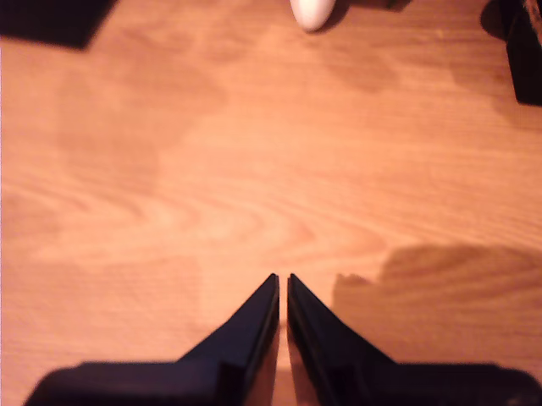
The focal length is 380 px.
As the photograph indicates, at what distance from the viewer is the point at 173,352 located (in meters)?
0.194

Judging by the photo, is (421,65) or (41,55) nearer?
(421,65)

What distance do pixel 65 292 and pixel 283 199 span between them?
13.1 centimetres

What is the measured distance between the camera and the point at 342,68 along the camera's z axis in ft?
0.902

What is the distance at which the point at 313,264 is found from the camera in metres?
0.211

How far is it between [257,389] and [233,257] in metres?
0.130

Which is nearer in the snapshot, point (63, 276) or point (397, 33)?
point (63, 276)

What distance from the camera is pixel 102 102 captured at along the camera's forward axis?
0.898 ft

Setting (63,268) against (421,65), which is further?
(421,65)

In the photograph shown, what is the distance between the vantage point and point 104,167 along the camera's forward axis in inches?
9.77

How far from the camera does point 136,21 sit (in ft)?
1.016

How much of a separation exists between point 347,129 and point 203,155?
0.095 meters

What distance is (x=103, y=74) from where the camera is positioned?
286 mm

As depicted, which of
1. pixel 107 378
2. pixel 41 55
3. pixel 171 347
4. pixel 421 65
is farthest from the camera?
pixel 41 55

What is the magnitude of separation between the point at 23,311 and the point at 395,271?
0.659 ft

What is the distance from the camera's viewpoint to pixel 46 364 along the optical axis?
0.195 m

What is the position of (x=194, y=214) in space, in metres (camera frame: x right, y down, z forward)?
(-0.049, 0.007, 0.229)

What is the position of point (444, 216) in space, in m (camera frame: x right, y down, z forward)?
(0.095, 0.008, 0.219)

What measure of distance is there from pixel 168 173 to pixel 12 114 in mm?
130

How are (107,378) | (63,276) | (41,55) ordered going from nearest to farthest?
(107,378) < (63,276) < (41,55)

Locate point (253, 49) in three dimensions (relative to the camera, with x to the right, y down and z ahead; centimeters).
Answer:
(-1.7, -11.5, 28.9)

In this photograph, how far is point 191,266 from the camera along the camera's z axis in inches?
8.45

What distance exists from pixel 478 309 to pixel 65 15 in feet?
1.185
